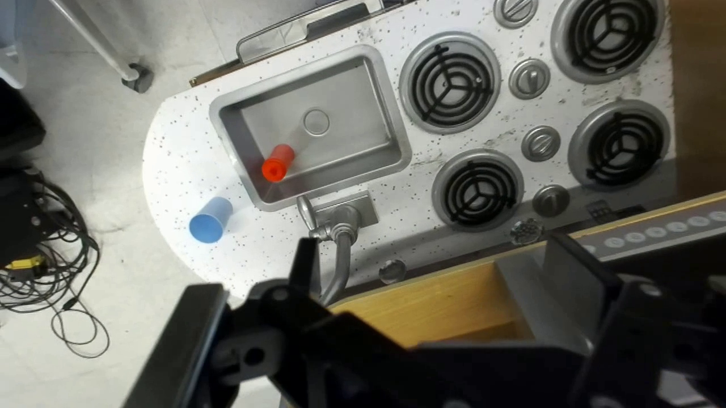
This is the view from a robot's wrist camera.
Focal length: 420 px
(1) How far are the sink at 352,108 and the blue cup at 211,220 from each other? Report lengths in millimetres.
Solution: Roughly 262 mm.
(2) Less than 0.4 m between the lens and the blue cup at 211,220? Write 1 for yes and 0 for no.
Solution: 0
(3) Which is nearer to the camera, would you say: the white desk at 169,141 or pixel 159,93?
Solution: The white desk at 169,141 is closer to the camera.
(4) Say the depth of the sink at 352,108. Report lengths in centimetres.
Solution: Estimated at 63.1 cm.
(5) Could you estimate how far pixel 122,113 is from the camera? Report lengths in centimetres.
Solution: Maybe 112.5 cm.
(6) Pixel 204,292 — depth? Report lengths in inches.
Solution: It's 4.4 in away.
